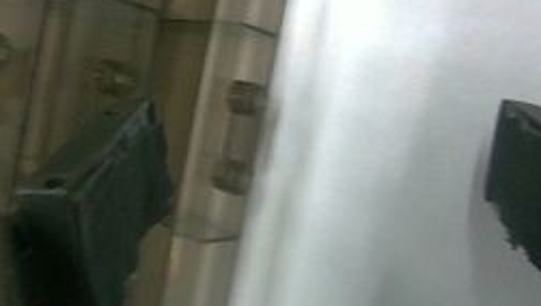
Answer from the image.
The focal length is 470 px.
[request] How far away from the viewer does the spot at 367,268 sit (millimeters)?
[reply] about 143 mm
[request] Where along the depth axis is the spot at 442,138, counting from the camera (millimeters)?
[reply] about 128 mm
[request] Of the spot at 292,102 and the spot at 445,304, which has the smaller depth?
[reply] the spot at 445,304
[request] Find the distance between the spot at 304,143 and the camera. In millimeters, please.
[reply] about 157 mm
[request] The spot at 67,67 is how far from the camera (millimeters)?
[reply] about 130 mm
